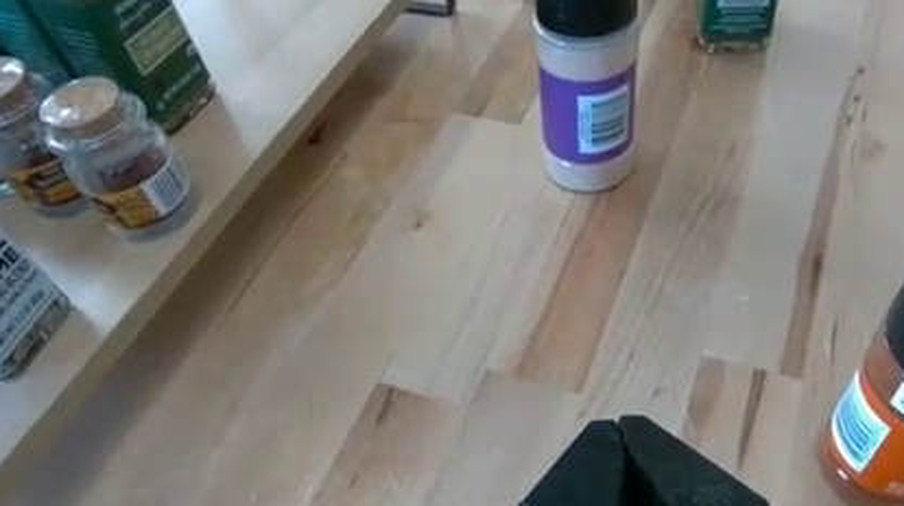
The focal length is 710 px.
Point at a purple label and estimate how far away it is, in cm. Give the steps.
Position in the image: (590, 107)
Endpoints: (542, 118), (631, 112)
Span in the image = √((631 - 542)² + (118 - 112)²) = 89 px
True span ≈ 4.3 cm
Distance from the camera = focal length · true span / span in the image = 710 · 4.3 / 89 = 34.3 cm
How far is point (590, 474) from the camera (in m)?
0.082
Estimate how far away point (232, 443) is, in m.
0.300
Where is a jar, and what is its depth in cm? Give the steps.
Position in the image: (125, 166)
Endpoints: (76, 186), (159, 129)
Span in the image = √((159 - 76)² + (186 - 129)²) = 101 px
True span ≈ 4.0 cm
Distance from the camera = focal length · true span / span in the image = 710 · 4.0 / 101 = 28.1 cm
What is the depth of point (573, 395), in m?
0.303
